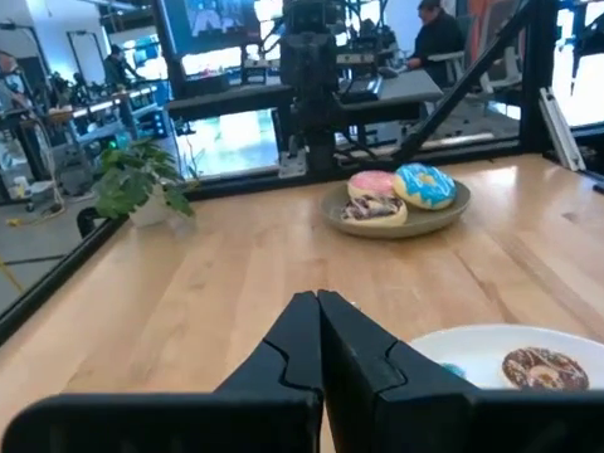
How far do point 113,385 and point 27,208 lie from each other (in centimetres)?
439.5

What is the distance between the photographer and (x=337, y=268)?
0.486 meters

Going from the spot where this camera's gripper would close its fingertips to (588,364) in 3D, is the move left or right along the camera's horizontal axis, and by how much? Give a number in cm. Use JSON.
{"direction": "right", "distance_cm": 19.0}

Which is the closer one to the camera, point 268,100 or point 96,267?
point 96,267

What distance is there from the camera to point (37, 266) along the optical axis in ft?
8.732

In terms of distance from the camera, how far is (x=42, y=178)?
408.1 cm

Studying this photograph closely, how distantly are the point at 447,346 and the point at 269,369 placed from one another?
0.287m

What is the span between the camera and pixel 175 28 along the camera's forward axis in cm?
116.0

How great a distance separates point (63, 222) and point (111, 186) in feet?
10.793

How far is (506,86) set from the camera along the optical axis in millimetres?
789

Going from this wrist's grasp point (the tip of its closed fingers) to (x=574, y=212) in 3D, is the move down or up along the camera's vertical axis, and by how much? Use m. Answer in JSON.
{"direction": "up", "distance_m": 0.038}

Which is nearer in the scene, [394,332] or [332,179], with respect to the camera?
[394,332]

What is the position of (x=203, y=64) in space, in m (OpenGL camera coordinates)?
(-0.322, 0.524, -1.303)

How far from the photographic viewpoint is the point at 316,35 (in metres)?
0.546

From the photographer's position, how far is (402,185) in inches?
22.94

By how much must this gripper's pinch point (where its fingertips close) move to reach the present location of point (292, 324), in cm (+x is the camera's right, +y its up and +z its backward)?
(-0.4, 0.0, 2.6)

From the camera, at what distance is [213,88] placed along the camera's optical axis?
1.298 meters

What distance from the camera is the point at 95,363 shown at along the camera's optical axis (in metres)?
0.378

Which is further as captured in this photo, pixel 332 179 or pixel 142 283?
pixel 332 179

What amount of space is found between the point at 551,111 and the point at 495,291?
1.480 feet

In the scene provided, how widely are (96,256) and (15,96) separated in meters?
4.188

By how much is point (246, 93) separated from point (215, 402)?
4.086ft

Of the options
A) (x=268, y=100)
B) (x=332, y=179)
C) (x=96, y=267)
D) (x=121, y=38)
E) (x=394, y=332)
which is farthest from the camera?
(x=121, y=38)

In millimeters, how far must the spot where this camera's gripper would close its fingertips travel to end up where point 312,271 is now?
379

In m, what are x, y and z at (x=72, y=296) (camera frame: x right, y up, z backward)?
(-0.299, -0.091, -0.506)

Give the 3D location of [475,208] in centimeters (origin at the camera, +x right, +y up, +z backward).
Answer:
(24.0, 2.5, -58.6)

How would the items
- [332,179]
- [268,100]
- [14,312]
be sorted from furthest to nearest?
[268,100] → [332,179] → [14,312]
